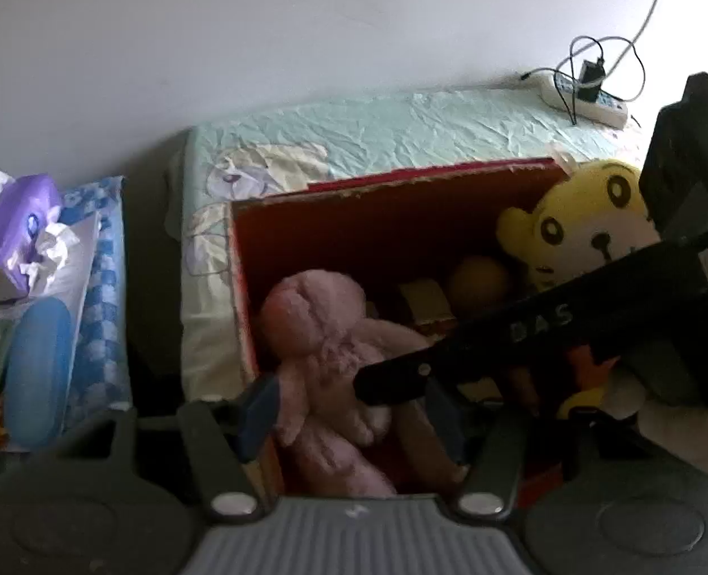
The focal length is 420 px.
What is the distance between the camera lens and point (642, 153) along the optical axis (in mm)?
551

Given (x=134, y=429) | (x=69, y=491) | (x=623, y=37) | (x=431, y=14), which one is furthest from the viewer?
(x=623, y=37)

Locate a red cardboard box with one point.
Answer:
[244,265]

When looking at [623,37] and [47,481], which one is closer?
[47,481]

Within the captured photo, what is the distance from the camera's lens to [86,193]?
45.2 cm

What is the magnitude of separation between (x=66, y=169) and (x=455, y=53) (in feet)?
2.064

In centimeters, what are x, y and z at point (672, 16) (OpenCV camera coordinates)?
(71.0, -60.4, 58.3)

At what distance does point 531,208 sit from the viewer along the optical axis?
0.291m

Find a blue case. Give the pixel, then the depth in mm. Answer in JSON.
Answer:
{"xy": [36, 372], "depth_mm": 266}

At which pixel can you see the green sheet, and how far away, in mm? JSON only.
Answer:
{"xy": [402, 130], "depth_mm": 534}

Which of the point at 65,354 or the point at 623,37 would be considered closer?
the point at 65,354

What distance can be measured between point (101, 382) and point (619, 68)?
3.353ft

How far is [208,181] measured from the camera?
0.450 m

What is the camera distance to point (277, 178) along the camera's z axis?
454 millimetres

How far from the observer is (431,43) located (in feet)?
1.832

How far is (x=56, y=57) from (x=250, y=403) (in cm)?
56.2

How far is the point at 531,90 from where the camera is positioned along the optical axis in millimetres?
644

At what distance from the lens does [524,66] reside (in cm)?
62.9

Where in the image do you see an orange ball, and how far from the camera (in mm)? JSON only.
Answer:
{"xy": [480, 279], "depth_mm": 295}

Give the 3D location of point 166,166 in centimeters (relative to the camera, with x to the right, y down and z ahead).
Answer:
(-28.3, -18.2, 57.3)

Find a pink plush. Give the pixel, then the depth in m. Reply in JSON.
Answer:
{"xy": [330, 355], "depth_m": 0.213}

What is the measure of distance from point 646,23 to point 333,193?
0.873m

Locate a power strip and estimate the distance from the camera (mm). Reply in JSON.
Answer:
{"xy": [610, 110], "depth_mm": 577}
